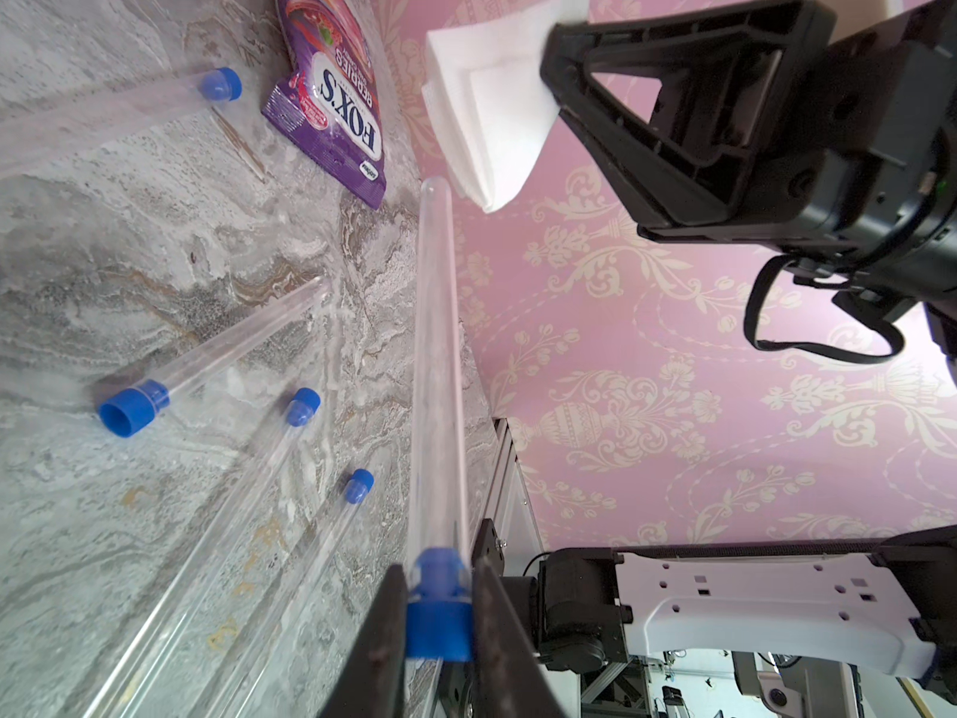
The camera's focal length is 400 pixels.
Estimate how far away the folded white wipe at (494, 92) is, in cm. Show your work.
True span ~ 4.7 cm
Edge pixels: (426, 72), (558, 112)
Apparent span = sqrt((558 - 426)**2 + (112 - 72)**2) = 138 px
Distance = focal length * true span / apparent span = 400 * 4.7 / 138 = 13.6 cm
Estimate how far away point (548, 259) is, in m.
0.603
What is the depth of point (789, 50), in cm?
12.7
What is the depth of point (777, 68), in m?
0.128
